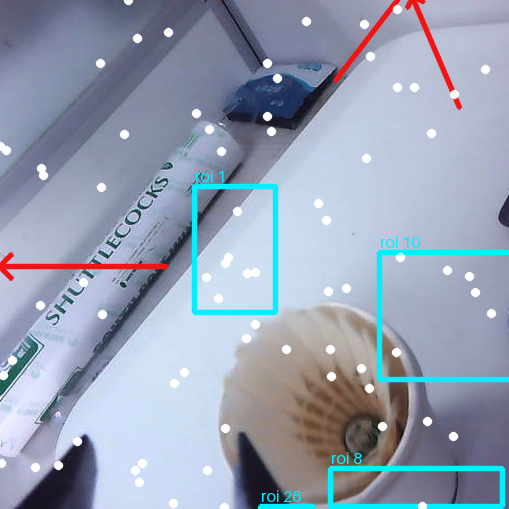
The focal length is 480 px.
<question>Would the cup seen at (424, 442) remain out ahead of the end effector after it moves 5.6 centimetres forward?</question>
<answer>no</answer>
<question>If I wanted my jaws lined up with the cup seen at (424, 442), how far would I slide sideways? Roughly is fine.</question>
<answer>right by 7 centimetres</answer>
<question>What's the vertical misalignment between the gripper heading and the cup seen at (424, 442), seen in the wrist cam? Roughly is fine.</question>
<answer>down by 5 centimetres</answer>
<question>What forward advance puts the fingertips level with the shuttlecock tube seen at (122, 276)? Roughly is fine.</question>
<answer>35 centimetres</answer>
